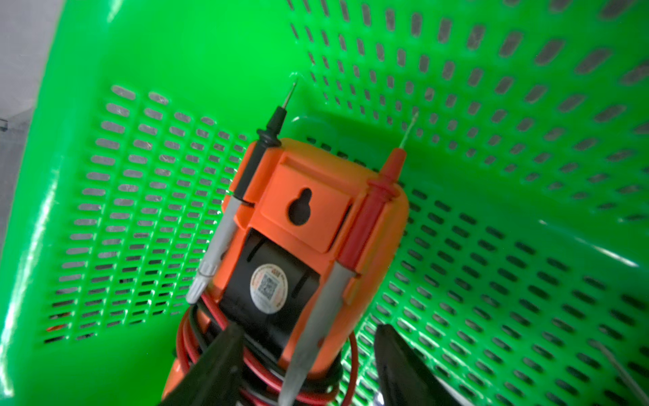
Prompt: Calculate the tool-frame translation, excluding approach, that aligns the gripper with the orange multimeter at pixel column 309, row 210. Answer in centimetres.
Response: Left 0.3 cm and up 4.2 cm.

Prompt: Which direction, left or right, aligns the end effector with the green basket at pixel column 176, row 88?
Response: Left.

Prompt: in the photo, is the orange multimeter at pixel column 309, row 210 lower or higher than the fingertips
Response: Higher.

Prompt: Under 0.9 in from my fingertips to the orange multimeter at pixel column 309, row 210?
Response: No.

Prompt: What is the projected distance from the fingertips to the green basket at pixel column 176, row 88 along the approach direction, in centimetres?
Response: Approx. 4.9 cm.

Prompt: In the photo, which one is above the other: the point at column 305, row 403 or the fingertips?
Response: The fingertips.

